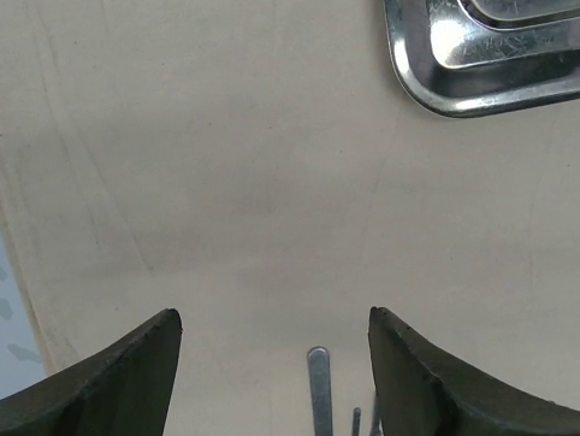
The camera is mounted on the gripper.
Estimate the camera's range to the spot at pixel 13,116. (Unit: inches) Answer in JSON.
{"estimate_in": 8.5}
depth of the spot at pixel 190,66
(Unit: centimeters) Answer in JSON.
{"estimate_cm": 21.2}
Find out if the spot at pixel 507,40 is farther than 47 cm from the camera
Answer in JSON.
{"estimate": false}
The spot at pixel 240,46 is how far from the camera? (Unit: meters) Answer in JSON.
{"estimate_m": 0.210}
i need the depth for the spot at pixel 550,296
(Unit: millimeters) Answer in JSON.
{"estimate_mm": 245}
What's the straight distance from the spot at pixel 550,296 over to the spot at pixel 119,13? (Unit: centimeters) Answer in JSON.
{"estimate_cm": 25.3}
